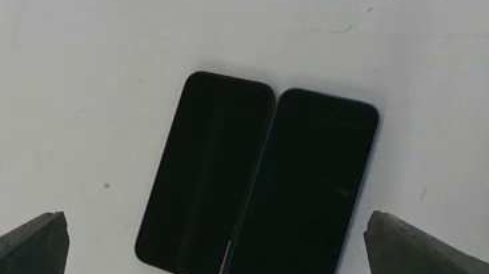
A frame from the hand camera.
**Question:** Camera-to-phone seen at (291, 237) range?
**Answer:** Approximately 344 mm

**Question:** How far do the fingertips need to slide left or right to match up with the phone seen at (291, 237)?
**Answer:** Right by 49 mm

